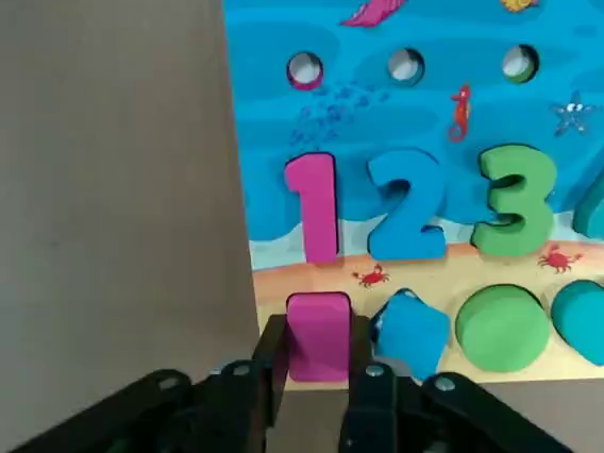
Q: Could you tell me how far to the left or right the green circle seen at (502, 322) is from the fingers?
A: right: 6.2 centimeters
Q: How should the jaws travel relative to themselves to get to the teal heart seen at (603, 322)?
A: right: 9.6 centimeters, up: 1.3 centimeters, back: 1.5 centimeters
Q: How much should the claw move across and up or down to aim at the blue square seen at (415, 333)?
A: right: 3.3 centimeters, up: 1.0 centimeters
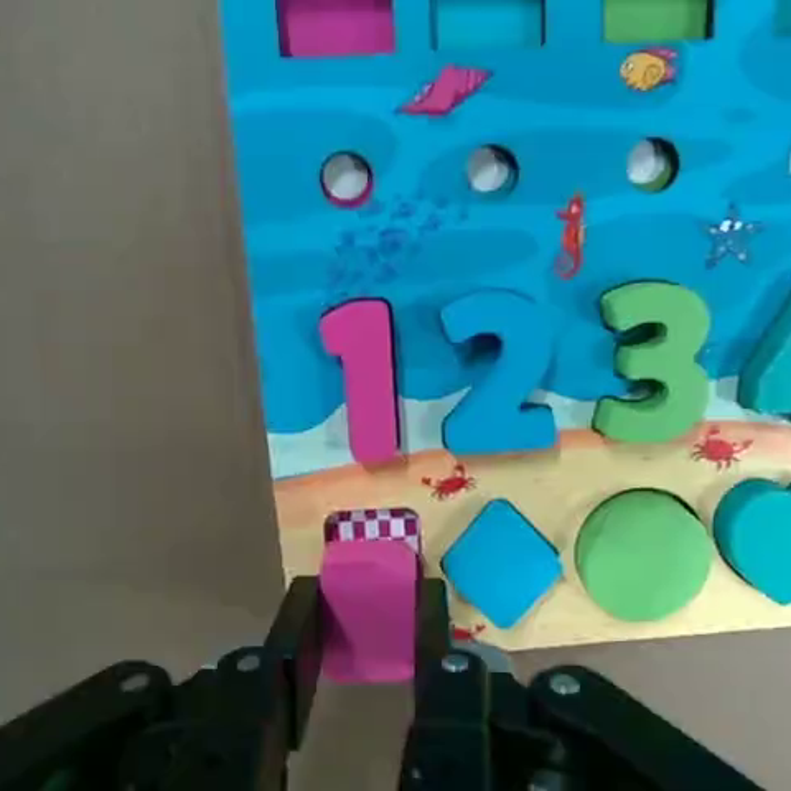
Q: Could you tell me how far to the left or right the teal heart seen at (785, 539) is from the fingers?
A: right: 10.8 centimeters
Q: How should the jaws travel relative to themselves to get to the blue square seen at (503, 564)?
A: right: 3.4 centimeters, up: 0.8 centimeters, forward: 1.1 centimeters
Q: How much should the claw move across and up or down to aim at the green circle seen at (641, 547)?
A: right: 7.0 centimeters, up: 1.2 centimeters
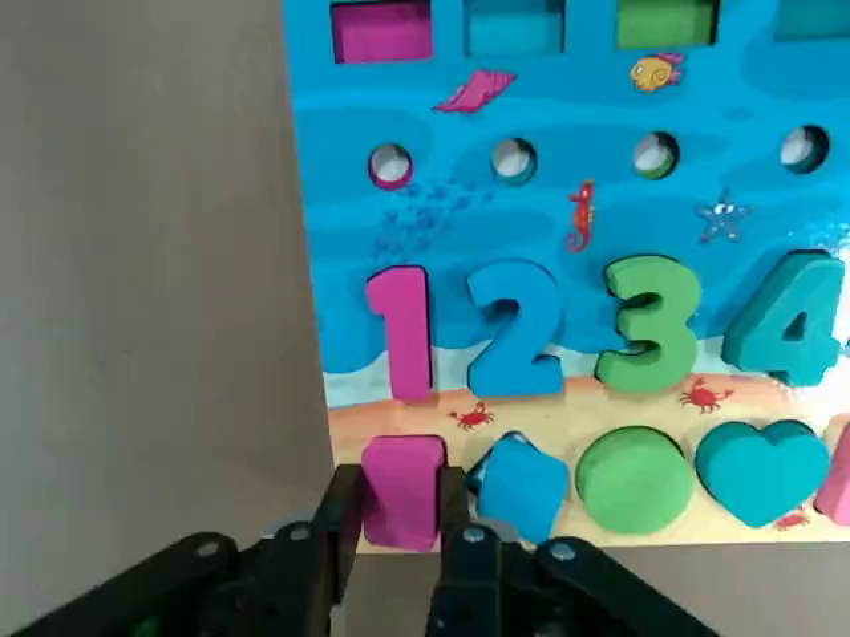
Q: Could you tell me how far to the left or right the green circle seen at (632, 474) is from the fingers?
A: right: 7.2 centimeters
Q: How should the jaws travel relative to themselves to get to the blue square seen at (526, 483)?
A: right: 3.9 centimeters, up: 0.1 centimeters, forward: 0.5 centimeters
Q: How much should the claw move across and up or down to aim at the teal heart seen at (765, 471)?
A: right: 11.4 centimeters, up: 0.5 centimeters
